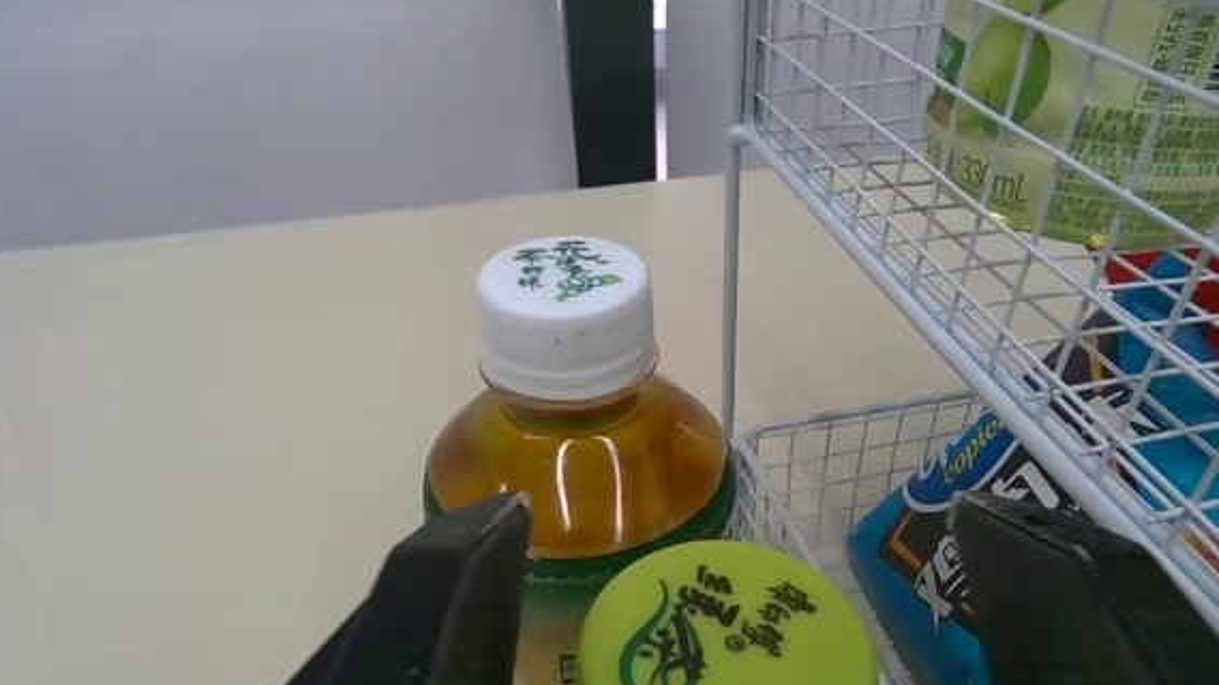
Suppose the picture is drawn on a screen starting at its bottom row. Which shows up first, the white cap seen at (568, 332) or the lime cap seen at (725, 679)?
the lime cap
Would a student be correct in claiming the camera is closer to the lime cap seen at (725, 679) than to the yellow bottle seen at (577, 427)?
yes
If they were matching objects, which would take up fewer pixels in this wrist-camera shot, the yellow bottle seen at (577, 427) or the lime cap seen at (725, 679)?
the yellow bottle
